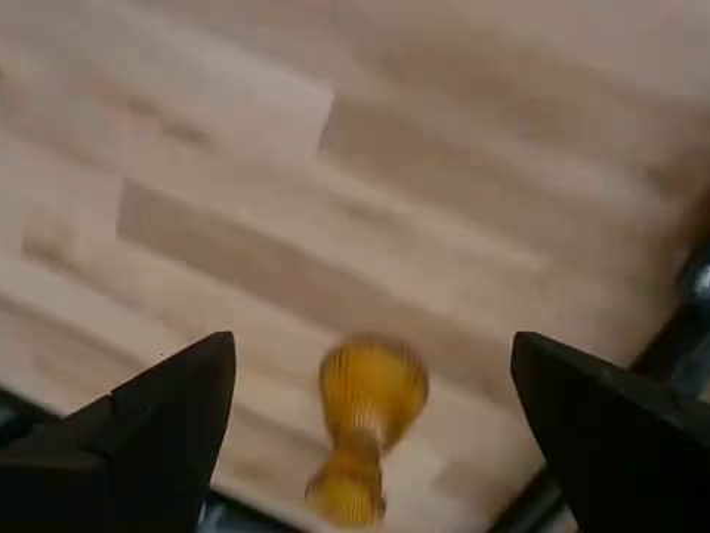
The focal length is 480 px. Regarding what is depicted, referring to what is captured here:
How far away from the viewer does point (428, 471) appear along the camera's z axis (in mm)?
353

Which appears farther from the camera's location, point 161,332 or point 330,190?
point 161,332

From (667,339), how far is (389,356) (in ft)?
0.51

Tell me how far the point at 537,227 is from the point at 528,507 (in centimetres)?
20.2

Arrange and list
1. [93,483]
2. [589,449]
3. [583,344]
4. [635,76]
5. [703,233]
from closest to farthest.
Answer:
[93,483] < [589,449] < [635,76] < [703,233] < [583,344]

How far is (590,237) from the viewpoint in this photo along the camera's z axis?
260 mm

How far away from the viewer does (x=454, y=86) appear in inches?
9.33

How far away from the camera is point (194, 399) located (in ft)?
0.26

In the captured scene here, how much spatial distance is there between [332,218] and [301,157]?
0.127ft

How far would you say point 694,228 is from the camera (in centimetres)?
24.8

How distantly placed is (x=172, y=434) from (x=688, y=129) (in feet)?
0.85

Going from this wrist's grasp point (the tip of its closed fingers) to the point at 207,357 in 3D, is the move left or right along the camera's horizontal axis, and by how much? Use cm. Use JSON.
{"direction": "left", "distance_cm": 3.3}

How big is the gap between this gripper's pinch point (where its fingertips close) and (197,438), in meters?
0.04

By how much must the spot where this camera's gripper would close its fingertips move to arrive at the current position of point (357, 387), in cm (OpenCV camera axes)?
(-0.5, 5.3, 17.7)

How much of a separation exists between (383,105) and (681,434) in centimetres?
21.2

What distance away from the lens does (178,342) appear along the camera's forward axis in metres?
0.34

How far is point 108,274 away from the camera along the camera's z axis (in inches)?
12.51

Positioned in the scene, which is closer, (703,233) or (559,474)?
(559,474)

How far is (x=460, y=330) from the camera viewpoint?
0.30 metres

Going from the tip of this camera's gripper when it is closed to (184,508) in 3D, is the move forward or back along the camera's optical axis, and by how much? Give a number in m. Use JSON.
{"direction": "back", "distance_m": 0.032}

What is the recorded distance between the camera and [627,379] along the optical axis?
79 mm

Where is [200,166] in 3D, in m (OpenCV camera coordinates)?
(-0.090, -0.058, 0.274)

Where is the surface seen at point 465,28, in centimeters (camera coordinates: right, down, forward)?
(5.1, -11.1, 22.6)

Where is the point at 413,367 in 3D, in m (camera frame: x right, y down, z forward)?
(0.036, 0.063, 0.298)

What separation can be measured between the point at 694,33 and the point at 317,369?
0.27m

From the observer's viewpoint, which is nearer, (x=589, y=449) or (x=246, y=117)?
(x=589, y=449)

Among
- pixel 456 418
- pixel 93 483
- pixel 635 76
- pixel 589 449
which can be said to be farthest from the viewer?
pixel 456 418
